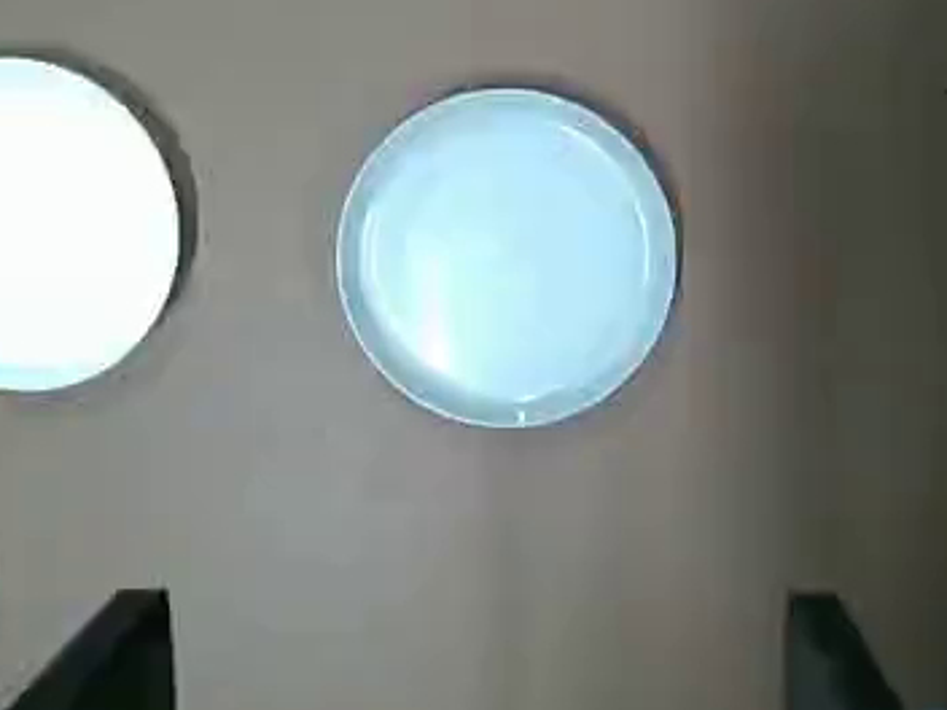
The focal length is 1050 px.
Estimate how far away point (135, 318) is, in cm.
57.8
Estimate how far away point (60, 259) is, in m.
0.58
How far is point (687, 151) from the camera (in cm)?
57.4
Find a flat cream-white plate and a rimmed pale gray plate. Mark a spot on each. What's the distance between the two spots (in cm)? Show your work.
Flat cream-white plate: at (14, 219), depth: about 57.8 cm
Rimmed pale gray plate: at (504, 254), depth: about 57.9 cm
Gap in the image plane: about 27.3 cm
Depth gap = 57.9 - 57.8 = 0.1 cm
Total distance = sqrt(gap in the image plane^2 + depth gap^2) = sqrt(27.3^2 + 0.1^2) = 27.3 cm
